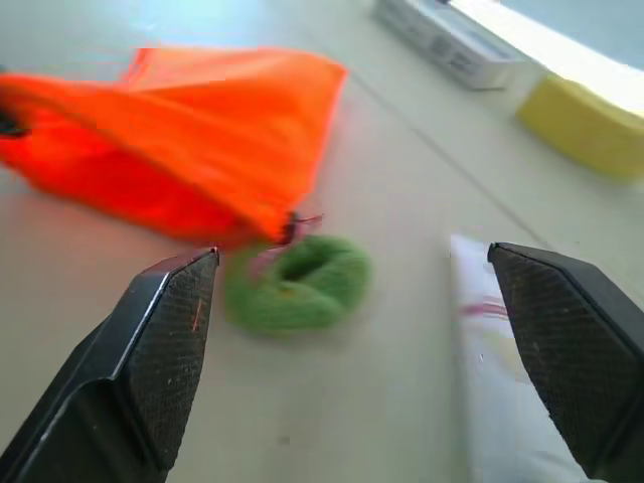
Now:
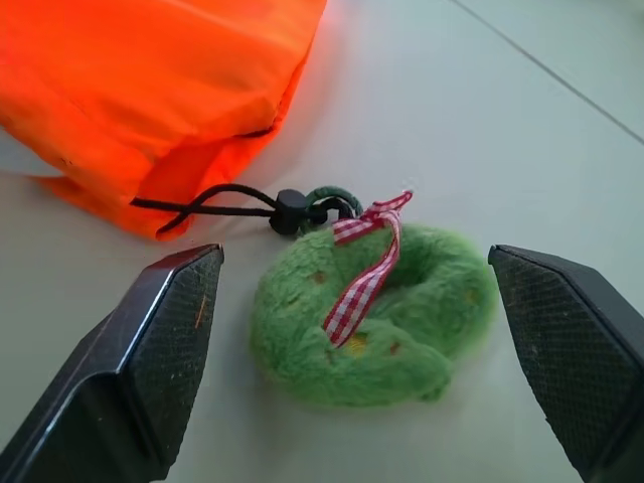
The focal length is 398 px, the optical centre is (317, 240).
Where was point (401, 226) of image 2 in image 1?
[317, 237]
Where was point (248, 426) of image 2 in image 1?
[218, 345]
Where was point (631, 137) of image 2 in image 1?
[482, 198]
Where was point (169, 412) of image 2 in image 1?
on the gripper
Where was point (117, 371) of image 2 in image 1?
on the gripper
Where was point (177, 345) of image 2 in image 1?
on the gripper
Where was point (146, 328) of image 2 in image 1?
on the gripper
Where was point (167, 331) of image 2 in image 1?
on the gripper
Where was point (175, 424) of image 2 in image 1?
on the gripper
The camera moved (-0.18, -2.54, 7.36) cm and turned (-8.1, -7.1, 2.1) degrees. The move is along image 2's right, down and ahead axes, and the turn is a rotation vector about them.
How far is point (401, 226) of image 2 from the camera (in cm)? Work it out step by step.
Same point in image 1: (317, 237)
Lens distortion: small
Without the rotation = (317, 237) rotated by (8.1, 7.1, -2.1) degrees = (366, 179)
Disparity in y = 179 - 226 = -47 px
Pixels from centre = 179 - 240 = -61 px
Depth = (focal length × move down - pixels from centre × move ahead) / disparity = (398 × (-2.54) - (-61) × 7.36) / (-47) = (-1010.92 - (-448.96)) / (-47) = -561.96 / (-47) = 12.0 cm
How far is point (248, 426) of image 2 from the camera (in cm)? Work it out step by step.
Same point in image 1: (218, 345)
Lens distortion: small
Without the rotation = (218, 345) rotated by (8.1, 7.1, -2.1) degrees = (274, 287)
Disparity in y = 287 - 426 = -139 px
Pixels from centre = 287 - 240 = 47 px
Depth = (focal length × move down - pixels from centre × move ahead) / disparity = (398 × (-2.54) - 47 × 7.36) / (-139) = (-1010.92 - 345.92) / (-139) = -1356.84 / (-139) = 9.8 cm
